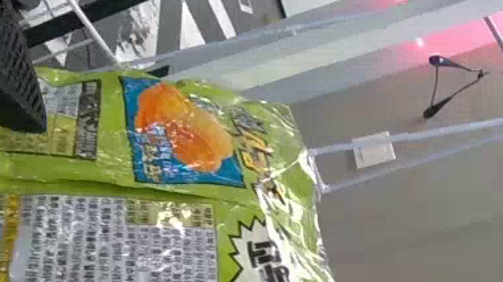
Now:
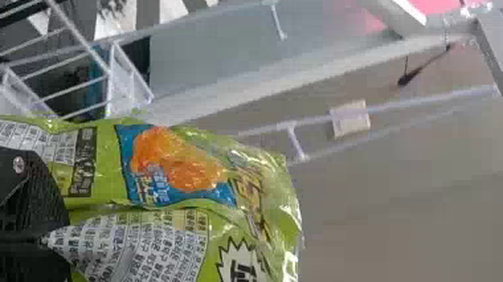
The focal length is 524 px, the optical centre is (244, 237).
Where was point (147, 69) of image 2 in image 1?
hidden
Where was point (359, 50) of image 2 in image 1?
[428, 11]
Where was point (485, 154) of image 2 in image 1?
out of view
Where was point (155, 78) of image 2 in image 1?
hidden
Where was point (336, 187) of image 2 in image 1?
[358, 221]
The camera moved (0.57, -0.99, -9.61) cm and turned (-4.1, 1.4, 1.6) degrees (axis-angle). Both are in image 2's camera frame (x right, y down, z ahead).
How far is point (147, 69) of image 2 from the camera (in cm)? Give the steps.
Match in image 1: hidden, so can't triangulate
Estimated depth ≈ 223.9 cm
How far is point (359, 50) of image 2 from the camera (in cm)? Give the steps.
Match in image 1: (428, 11)
Lens distortion: small
Without the rotation = (428, 11) rotated by (4.1, -1.4, -1.6) degrees = (413, -38)
Shift in y = -38 − 50 = -88 px
Pixels from centre = -38 − 237 = -275 px
Depth = (focal length × move down − pixels from centre × move ahead) ÷ shift = (524 × (-0.99) − (-275) × (-9.61)) ÷ (-88) = (-518.76 − 2642.75) ÷ (-88) = -3161.51 ÷ (-88) = 35.9 cm
